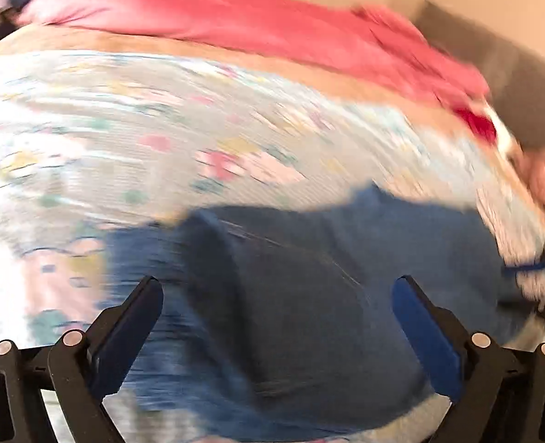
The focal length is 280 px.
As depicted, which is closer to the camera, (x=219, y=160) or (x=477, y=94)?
(x=219, y=160)

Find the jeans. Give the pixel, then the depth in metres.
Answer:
(299,277), 0.204 metres

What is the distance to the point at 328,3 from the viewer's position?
2.12 meters

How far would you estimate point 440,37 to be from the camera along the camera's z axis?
1427 millimetres

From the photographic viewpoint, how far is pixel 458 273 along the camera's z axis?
272 millimetres

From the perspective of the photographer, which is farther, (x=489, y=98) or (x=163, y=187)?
(x=489, y=98)

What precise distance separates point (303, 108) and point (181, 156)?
256mm

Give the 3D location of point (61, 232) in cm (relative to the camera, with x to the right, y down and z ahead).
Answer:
(-16.0, 1.1, 17.2)

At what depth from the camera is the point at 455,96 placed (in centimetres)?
102.7

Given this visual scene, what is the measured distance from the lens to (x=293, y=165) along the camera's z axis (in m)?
0.33

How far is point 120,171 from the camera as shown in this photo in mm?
239

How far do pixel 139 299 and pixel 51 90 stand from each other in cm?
39.3

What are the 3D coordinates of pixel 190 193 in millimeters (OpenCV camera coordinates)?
(-75, -25, 251)

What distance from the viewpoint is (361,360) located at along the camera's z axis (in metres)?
0.17

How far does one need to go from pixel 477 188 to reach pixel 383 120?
0.25m

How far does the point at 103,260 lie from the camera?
0.17 meters

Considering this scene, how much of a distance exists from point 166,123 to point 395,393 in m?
0.35

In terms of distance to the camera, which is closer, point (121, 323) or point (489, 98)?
point (121, 323)
